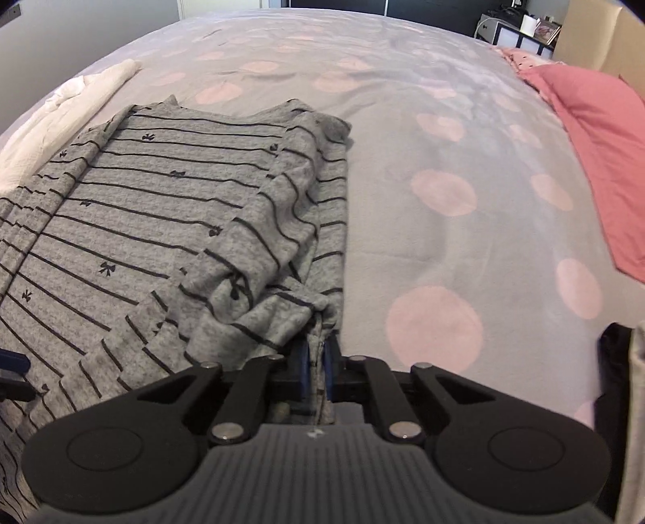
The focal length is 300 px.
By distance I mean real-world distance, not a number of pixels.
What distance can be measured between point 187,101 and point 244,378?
1.396ft

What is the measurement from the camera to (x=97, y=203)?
9.52 inches

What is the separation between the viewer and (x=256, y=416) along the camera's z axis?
0.063 m

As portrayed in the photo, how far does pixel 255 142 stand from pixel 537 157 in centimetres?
38.6

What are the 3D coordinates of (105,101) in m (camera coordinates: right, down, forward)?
(-0.391, -0.316, 0.393)

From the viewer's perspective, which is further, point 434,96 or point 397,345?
point 434,96

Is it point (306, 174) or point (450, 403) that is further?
point (306, 174)

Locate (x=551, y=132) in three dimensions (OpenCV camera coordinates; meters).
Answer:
(0.441, -0.262, 0.399)

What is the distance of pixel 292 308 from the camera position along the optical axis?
0.495ft

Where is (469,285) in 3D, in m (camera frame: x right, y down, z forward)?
(0.114, 0.010, 0.208)

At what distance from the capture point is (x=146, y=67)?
50.9 cm

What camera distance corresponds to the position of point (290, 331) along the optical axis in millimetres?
144

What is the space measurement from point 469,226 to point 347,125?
0.547ft

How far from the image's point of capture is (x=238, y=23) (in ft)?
2.512

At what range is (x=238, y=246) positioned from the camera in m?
0.172

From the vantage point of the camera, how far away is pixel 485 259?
0.223m

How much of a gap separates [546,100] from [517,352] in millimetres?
737

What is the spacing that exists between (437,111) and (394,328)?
345mm

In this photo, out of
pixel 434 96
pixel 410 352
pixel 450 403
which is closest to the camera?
pixel 450 403

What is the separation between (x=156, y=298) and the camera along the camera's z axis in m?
0.187

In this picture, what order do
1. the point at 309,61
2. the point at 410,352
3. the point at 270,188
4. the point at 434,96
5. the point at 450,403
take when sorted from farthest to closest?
the point at 309,61 → the point at 434,96 → the point at 270,188 → the point at 410,352 → the point at 450,403

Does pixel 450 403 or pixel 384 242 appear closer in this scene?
pixel 450 403

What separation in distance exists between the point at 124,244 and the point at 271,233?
13.4 centimetres
